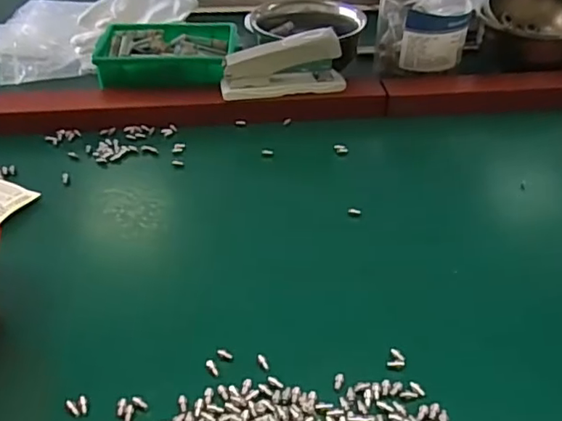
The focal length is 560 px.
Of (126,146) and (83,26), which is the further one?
(83,26)

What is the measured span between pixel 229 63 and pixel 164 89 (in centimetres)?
9.2

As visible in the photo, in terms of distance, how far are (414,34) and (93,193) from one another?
1.192ft

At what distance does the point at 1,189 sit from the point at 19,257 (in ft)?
0.28

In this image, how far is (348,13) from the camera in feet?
2.06

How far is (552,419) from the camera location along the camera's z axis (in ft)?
1.51

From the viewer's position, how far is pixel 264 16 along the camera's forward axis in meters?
0.63

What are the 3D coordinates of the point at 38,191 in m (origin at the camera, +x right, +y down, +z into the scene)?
(-0.204, -0.016, 0.468)

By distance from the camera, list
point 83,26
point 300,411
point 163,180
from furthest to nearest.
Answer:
1. point 83,26
2. point 163,180
3. point 300,411

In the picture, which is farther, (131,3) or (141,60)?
(131,3)

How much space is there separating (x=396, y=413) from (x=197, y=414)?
110 millimetres

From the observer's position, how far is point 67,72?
0.65 meters

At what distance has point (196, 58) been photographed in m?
0.57

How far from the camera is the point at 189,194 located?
0.49 meters

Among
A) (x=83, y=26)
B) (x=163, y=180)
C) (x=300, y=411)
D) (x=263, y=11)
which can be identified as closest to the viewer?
(x=300, y=411)

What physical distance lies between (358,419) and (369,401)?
0.55 inches

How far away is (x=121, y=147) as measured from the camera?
526mm

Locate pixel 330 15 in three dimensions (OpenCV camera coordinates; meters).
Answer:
(0.058, -0.226, 0.643)

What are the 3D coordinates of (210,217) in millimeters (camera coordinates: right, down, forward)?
(-63, 6, 491)

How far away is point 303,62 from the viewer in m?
0.55

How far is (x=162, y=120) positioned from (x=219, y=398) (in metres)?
0.33

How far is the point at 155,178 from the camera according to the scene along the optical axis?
50.0 cm
